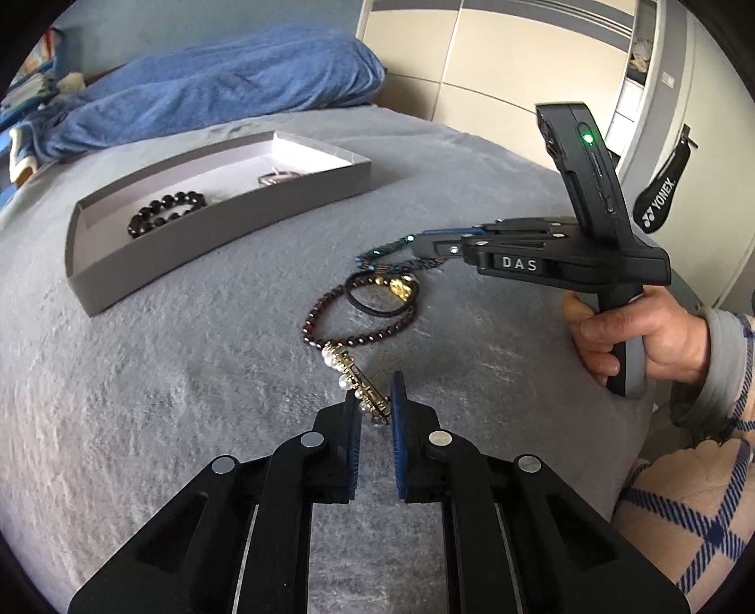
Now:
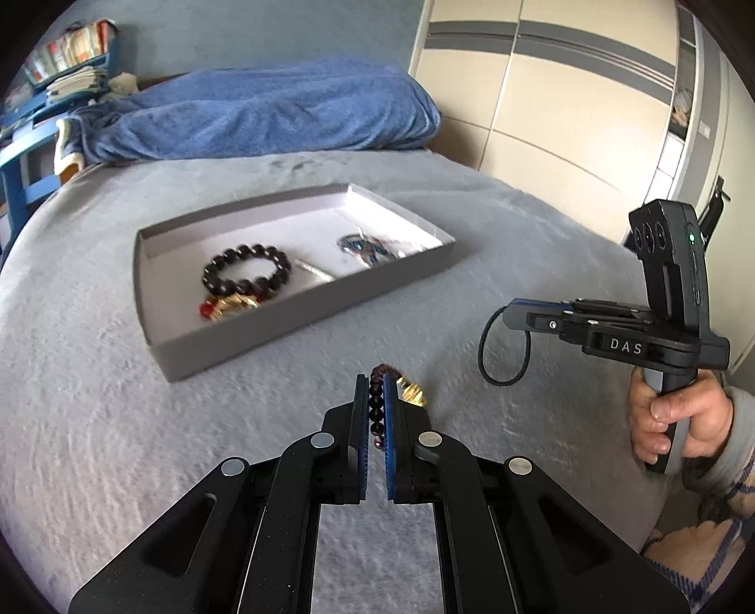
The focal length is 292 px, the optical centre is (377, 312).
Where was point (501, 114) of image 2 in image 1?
[451, 67]
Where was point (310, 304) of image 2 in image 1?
[211, 225]
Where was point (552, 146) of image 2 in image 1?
[504, 94]
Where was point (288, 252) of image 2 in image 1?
[207, 194]
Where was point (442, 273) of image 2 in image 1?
[361, 196]
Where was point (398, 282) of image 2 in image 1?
[310, 203]
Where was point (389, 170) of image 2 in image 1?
[327, 123]
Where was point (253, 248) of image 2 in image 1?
[175, 196]
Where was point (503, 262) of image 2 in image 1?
[434, 186]
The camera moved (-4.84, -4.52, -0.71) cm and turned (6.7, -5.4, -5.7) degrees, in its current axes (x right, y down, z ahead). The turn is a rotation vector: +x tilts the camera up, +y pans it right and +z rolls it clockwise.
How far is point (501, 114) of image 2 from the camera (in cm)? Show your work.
In image 1: (451, 67)
Lens distortion: too large to triangulate
Depth ≈ 119.6 cm
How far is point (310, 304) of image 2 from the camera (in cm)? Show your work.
In image 1: (211, 225)
Lens distortion: too large to triangulate
Depth ≈ 20.0 cm
